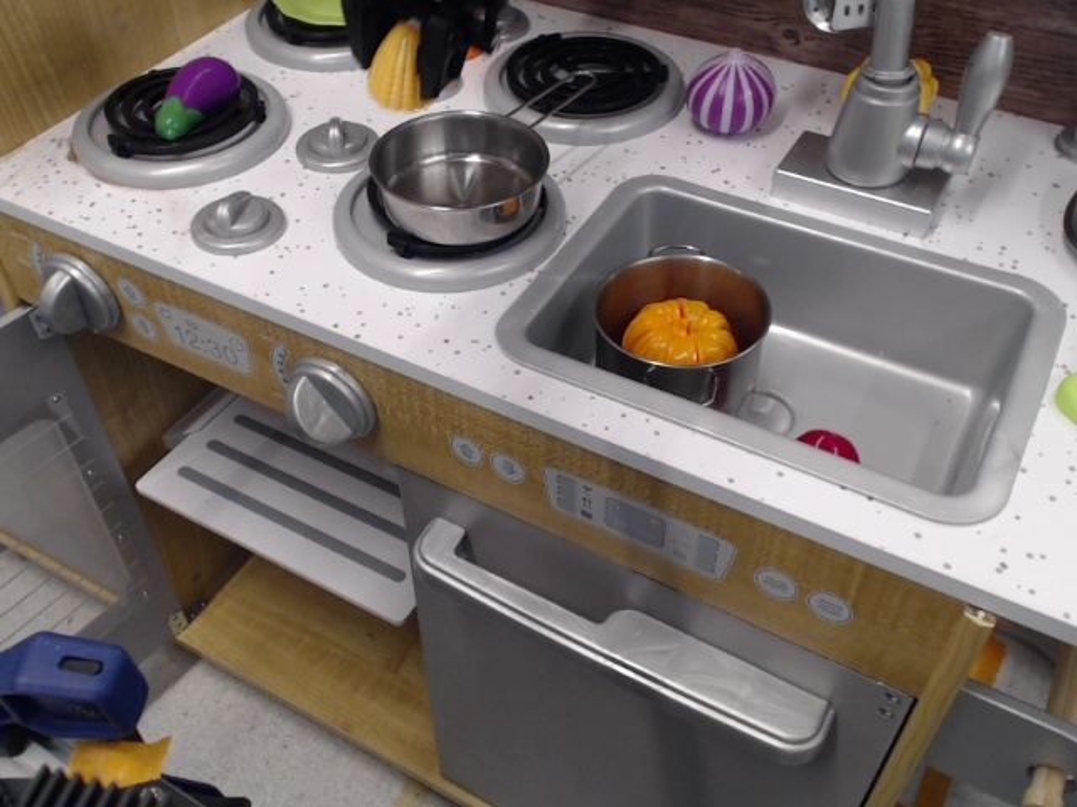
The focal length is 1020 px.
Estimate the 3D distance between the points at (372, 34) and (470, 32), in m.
0.064
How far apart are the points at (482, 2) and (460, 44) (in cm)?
3.3
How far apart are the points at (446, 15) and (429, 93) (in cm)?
4.5
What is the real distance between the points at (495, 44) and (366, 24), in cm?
7.1
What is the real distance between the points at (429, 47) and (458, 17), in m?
0.021
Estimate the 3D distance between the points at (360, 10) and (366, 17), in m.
0.007
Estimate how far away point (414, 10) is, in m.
0.491
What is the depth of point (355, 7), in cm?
49.6
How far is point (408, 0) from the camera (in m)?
0.488
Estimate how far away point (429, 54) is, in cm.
49.3
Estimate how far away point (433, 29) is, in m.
0.480
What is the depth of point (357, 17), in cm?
50.0
